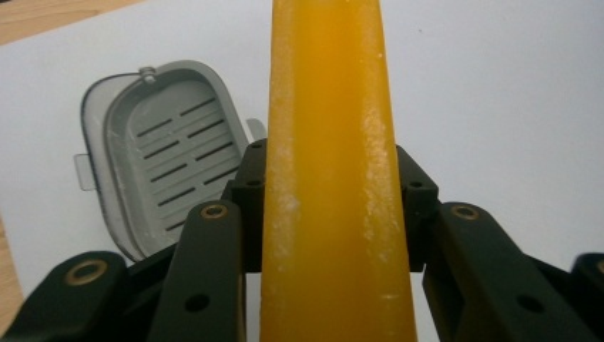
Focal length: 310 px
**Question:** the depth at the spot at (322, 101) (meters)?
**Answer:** Its depth is about 0.079 meters.

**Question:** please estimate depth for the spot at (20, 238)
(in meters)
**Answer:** The depth is 0.196 meters.

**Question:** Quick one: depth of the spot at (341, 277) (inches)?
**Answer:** The camera is 2.6 inches from the spot at (341, 277).

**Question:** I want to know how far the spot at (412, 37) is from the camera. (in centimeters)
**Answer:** Roughly 28.0 centimeters from the viewpoint.

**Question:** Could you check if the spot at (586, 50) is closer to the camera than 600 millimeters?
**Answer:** Yes.

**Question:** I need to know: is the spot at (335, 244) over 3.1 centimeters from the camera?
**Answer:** Yes.

